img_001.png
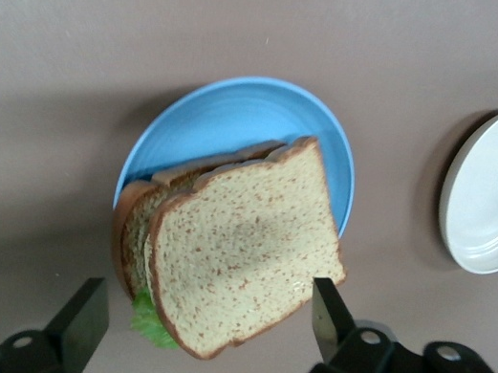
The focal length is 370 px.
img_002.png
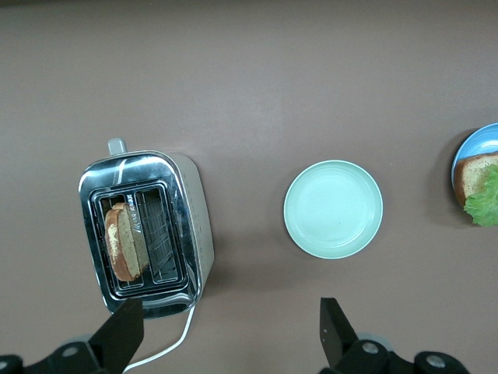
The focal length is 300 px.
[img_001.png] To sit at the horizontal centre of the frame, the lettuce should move right.
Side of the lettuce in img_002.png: right.
